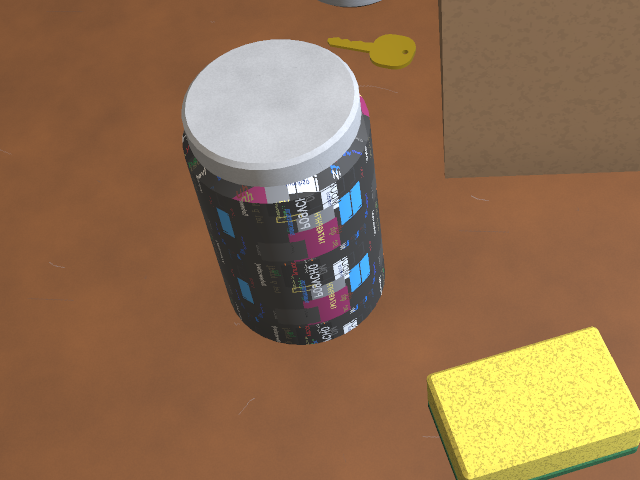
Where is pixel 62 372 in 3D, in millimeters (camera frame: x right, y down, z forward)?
(-136, 70, 558)

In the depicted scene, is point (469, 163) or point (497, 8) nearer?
point (497, 8)

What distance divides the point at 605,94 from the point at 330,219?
0.581 ft

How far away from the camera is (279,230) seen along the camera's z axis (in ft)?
1.53

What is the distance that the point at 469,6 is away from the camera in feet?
1.66

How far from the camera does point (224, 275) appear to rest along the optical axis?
532 mm

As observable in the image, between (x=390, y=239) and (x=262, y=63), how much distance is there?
15.2cm

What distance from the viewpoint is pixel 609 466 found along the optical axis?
19.48 inches

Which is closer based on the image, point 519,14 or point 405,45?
point 519,14

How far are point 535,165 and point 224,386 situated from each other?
0.21m

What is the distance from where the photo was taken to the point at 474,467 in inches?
18.49

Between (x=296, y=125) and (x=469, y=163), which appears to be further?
(x=469, y=163)

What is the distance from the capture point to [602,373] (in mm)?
491

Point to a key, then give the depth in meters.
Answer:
[382,50], 0.673 meters

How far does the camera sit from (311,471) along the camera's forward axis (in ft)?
1.67

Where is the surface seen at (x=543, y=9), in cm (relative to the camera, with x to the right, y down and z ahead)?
(10.7, -11.0, 50.5)

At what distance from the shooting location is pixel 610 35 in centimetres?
51.7

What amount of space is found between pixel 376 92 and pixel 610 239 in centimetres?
17.5
